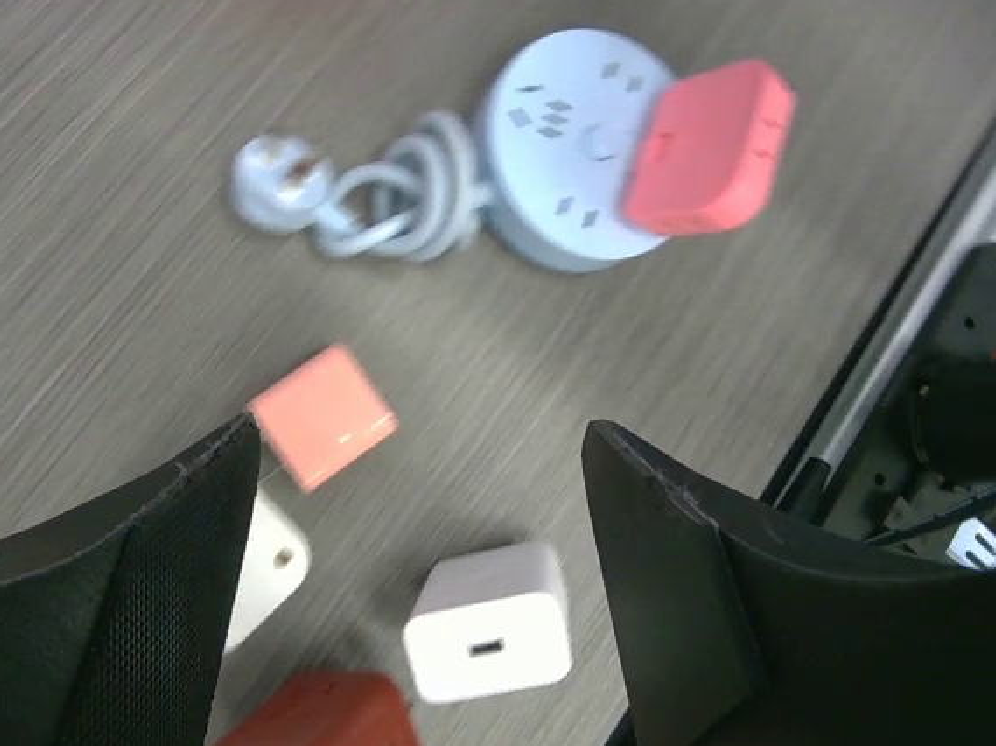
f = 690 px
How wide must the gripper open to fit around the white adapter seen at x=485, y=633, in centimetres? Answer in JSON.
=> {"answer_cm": 5.8}
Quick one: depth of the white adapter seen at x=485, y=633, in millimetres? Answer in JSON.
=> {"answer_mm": 235}
